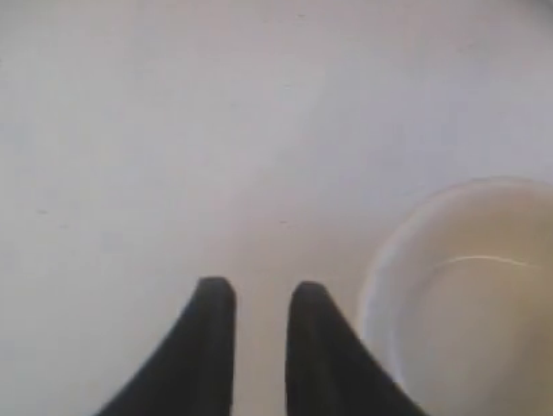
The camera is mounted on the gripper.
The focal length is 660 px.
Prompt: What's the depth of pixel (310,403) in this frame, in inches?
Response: It's 3.9 inches away.

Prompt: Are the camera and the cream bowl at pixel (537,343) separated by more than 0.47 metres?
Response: nope

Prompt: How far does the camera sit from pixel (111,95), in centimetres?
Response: 31.3 centimetres from the camera.

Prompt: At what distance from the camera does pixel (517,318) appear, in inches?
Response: I'd say 11.4 inches.

